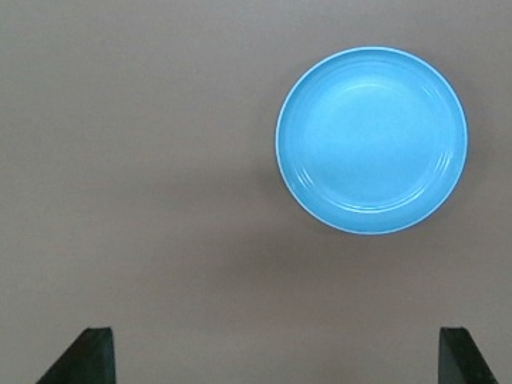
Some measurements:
the blue plate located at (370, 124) horizontal side vs hand ... right
the blue plate depth along approach from the fingertips (cm) ... 42.5
tool-frame up/down offset to the blue plate (cm; positive means down) ... -3.2
